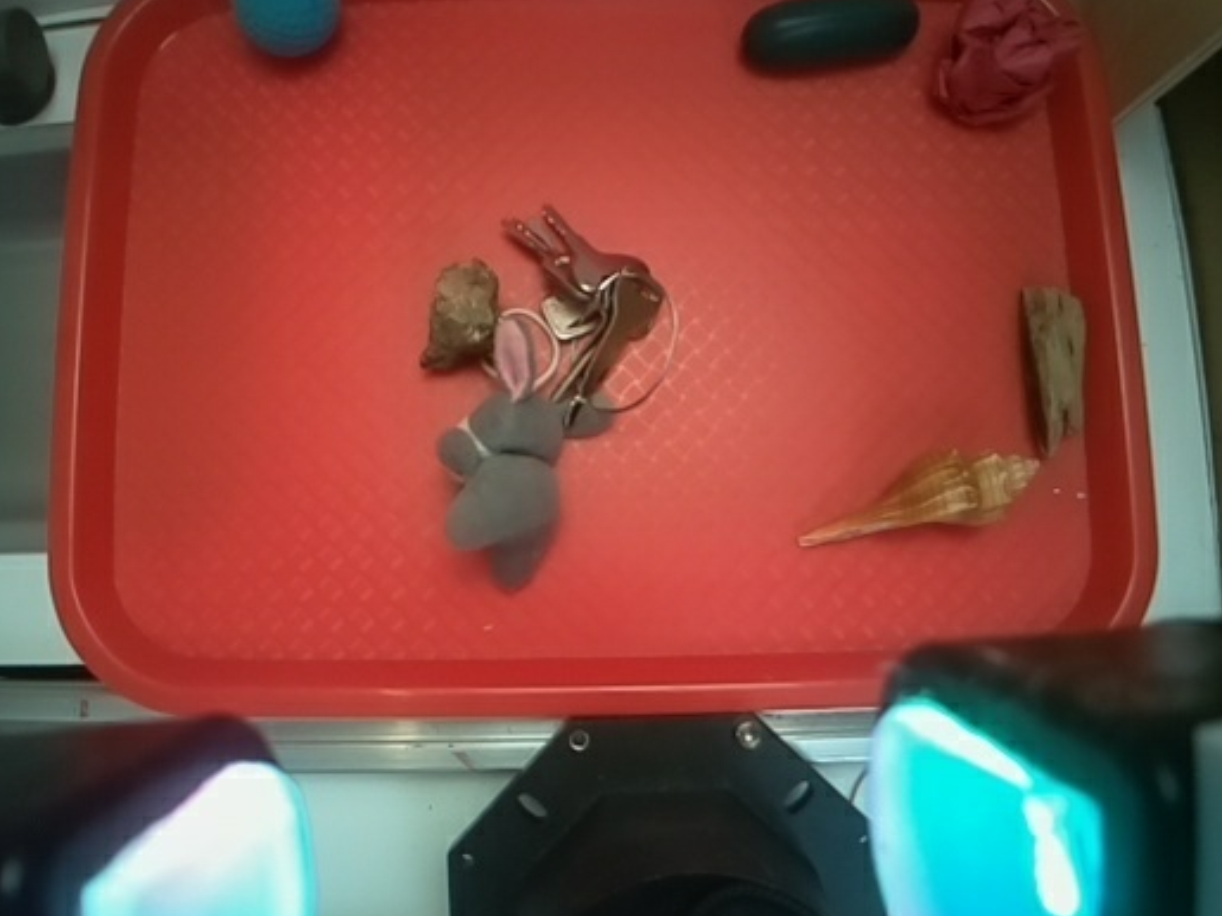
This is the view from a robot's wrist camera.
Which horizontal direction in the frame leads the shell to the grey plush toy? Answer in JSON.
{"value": "left"}
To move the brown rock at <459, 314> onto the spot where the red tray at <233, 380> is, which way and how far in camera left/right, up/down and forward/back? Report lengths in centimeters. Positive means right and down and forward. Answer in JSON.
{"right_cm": -9.1, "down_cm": 1.9, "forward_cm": 2.8}
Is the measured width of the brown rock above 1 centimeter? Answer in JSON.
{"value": true}
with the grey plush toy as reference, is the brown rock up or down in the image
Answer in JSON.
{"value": "up"}
